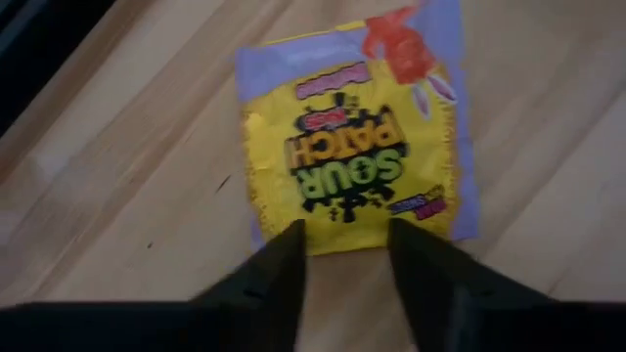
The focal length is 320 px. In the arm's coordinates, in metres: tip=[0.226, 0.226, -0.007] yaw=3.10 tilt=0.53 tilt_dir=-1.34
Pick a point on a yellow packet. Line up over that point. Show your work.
Yellow packet: at (341, 235)
Going straight down, the gripper lands at: (344, 234)
Gap right in the picture ≈ 0.000 m
Gap up in the picture ≈ 0.000 m
Picture right, in the arm's axes = (cos(yaw), sin(yaw)) = (cos(3.10), sin(3.10)) = (-0.999, 0.042)
Picture up, in the arm's axes = (-sin(yaw), cos(yaw)) = (-0.042, -0.999)
Move = gap right · picture right + gap up · picture up = 0.000 · (-0.999, 0.042) + 0.000 · (-0.042, -0.999) = (0.000, 0.000) m
New position = tip + move = (0.226, 0.226) + (0.000, 0.000) = (0.226, 0.226) m
Distance to move = √(0.000² + 0.000²) = 0.000 m
Lined up before moving (within 0.02 m)? 0.000 < 0.02, so yes
